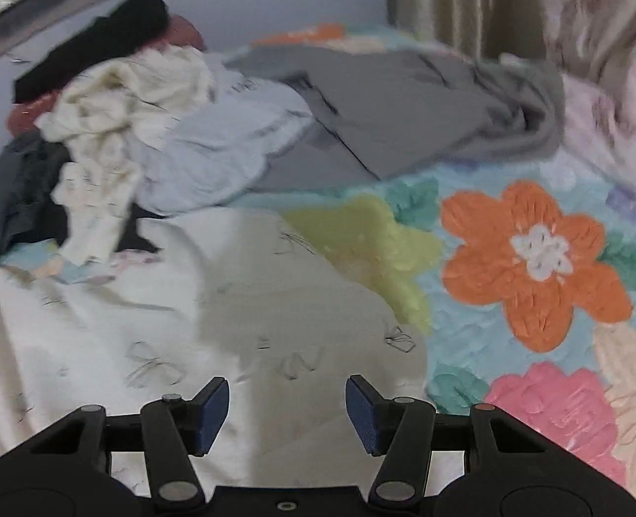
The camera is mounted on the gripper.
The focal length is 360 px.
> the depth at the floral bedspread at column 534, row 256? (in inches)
10.7 inches
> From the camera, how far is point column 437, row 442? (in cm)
8.2 centimeters
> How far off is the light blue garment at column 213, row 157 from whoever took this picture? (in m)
0.326 meters
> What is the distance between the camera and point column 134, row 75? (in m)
0.369 meters
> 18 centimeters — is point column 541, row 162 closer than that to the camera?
no
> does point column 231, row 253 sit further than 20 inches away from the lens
no
